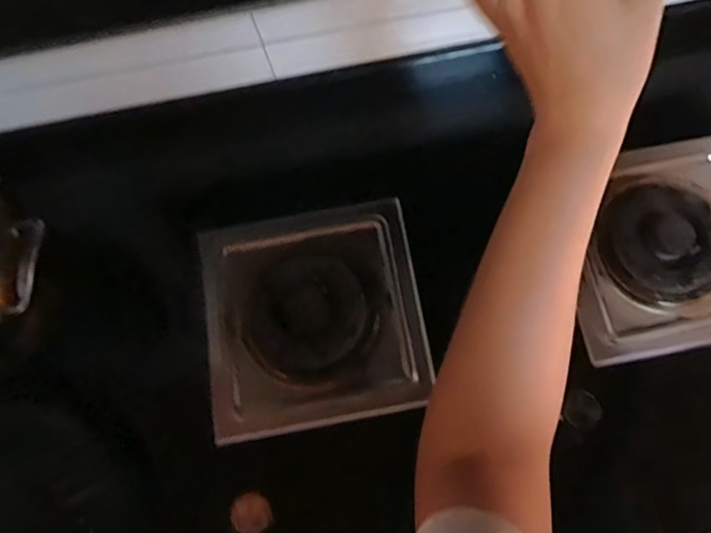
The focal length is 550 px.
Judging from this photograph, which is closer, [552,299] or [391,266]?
[552,299]

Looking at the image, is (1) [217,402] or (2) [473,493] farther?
(1) [217,402]

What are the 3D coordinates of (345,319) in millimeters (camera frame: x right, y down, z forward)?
(-10, 56, 577)

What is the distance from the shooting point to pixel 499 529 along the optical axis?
0.28 metres

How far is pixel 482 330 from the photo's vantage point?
328mm

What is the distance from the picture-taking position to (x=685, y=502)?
2.067 ft

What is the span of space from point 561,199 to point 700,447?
0.52m

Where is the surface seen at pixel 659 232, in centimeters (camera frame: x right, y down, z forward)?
(32.9, -3.7, 56.8)

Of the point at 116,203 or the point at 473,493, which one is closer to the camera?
the point at 473,493

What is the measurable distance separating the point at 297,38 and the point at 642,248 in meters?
0.44

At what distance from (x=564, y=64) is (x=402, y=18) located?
14.17 inches

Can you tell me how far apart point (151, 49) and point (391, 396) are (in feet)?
1.44

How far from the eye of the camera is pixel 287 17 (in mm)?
575

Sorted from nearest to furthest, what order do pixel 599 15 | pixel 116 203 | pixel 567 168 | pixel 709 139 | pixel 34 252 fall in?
pixel 599 15, pixel 567 168, pixel 34 252, pixel 709 139, pixel 116 203

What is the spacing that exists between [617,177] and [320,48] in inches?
14.40

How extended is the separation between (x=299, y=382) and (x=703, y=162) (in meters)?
0.52

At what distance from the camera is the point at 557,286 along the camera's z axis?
0.32 metres

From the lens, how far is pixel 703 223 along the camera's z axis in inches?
22.05

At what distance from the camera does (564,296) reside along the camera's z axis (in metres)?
0.32

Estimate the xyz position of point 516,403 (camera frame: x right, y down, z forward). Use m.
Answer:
(0.096, 0.082, 0.319)

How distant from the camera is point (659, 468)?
66.0cm

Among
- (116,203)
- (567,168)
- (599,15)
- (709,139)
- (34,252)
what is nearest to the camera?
(599,15)

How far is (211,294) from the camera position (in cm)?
60.7
